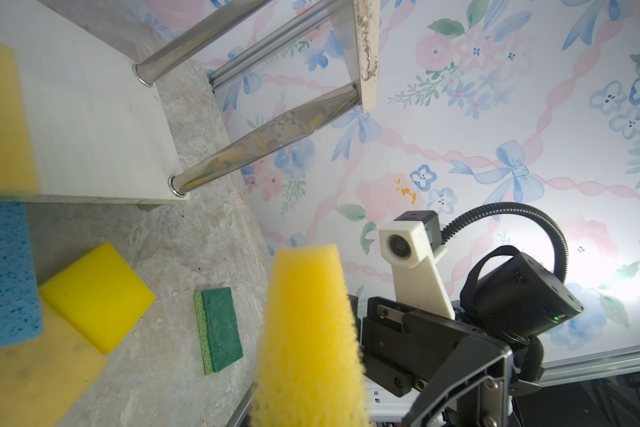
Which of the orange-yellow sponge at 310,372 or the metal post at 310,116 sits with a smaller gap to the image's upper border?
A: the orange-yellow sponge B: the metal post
B
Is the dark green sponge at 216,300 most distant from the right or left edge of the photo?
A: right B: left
A
